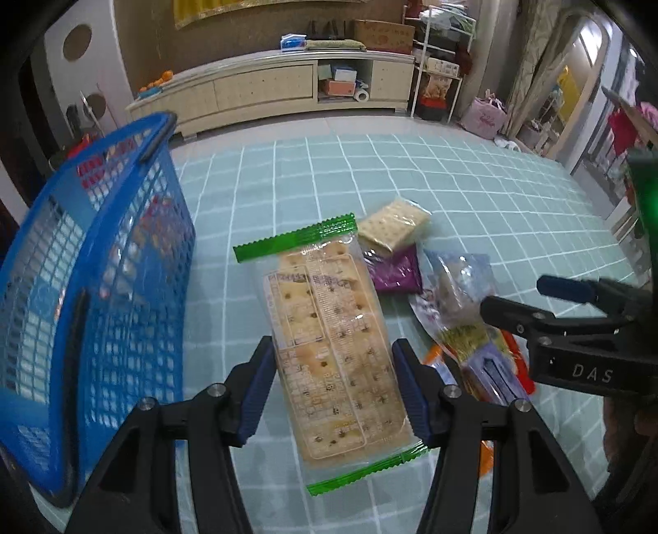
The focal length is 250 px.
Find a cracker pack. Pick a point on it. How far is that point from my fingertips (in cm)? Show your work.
Where the fingertips would meet: pixel (332, 341), depth ≈ 13.1 cm
Cracker pack: pixel (333, 341), depth ≈ 11.5 cm
Forward = object depth − fingertip depth = 11.5 − 13.1 = -1.6 cm
Right of the fingertips ≈ 0.1 cm
Down from the fingertips ≈ -0.4 cm
Total distance = √(forward² + right² + down²) = √((-1.6)² + 0.1² + (-0.4)²) = 1.7 cm
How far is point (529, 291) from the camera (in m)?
0.215
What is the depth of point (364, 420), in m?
0.102
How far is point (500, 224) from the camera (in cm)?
26.4
